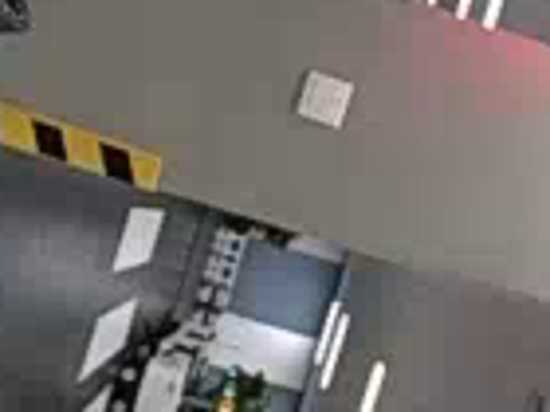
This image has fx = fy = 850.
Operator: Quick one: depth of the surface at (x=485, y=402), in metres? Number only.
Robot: 4.859
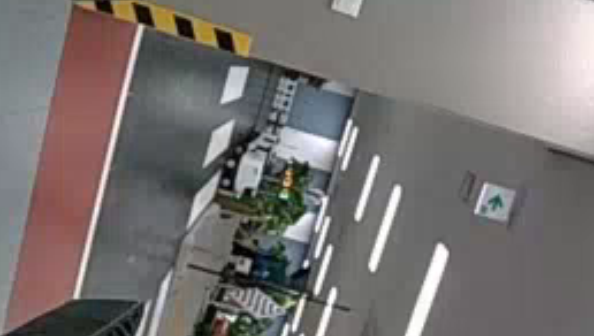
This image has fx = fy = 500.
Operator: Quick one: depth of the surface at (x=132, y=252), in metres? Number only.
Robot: 4.251
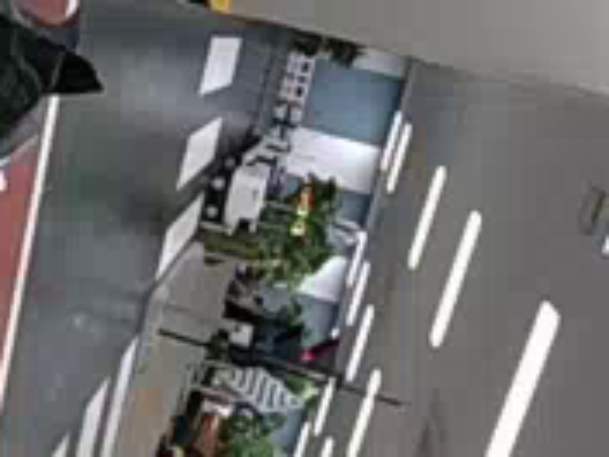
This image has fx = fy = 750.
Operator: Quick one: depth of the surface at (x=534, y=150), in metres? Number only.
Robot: 5.371
